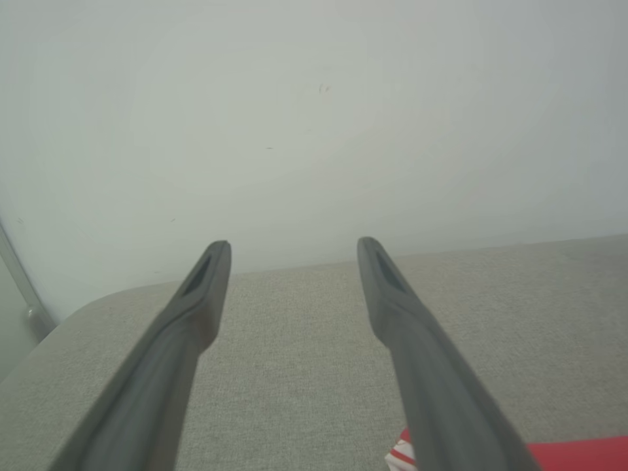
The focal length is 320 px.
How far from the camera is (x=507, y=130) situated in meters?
0.597

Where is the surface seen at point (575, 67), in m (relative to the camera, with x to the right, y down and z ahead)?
(0.475, -0.306, 0.556)

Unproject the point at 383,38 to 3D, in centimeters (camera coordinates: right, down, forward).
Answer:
(11.7, -33.1, 52.5)

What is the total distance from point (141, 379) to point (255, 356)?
279 millimetres

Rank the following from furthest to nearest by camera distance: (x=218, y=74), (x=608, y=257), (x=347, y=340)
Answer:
(x=218, y=74)
(x=608, y=257)
(x=347, y=340)

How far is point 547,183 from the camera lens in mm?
646

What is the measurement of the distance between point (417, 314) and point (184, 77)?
59.5 cm

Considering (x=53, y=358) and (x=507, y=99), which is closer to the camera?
(x=53, y=358)

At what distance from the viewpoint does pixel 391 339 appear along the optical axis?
0.078 meters

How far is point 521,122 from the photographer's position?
592 mm

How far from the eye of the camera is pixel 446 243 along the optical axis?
0.686 meters

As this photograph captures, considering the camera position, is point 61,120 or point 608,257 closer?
point 608,257

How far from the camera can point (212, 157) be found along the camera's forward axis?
59.0 centimetres

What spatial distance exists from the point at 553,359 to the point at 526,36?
0.543m

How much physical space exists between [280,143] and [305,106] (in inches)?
3.07

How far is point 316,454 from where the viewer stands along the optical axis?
232 millimetres

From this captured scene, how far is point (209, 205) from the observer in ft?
2.061

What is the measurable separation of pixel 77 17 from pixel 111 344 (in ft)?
1.699

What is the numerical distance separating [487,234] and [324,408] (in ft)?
1.883

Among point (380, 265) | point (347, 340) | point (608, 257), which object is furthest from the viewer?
point (608, 257)

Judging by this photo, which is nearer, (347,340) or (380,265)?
(380,265)

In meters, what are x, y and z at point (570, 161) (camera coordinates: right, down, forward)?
(0.515, -0.148, 0.630)

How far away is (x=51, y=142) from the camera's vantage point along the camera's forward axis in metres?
0.564
